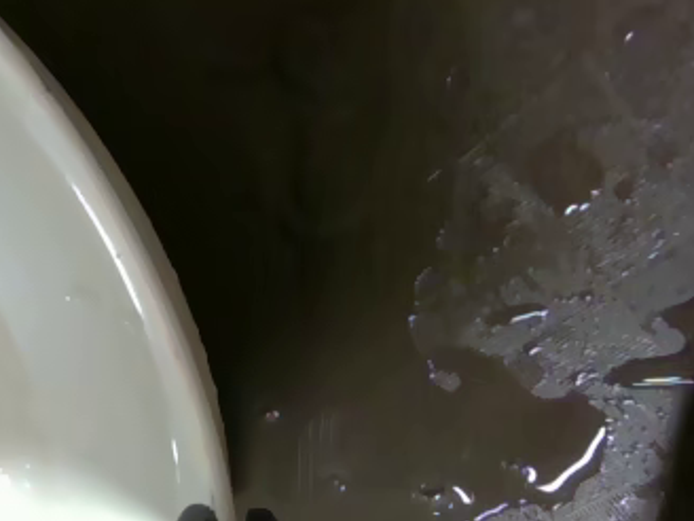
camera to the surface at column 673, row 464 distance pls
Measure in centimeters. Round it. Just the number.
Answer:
10
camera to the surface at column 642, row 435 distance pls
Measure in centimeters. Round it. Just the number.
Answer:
10
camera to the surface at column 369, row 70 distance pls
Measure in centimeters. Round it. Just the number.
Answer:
9
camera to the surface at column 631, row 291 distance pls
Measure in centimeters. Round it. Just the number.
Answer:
9
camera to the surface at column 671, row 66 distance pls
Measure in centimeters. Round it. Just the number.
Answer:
9
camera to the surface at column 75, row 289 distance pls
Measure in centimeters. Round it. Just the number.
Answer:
9
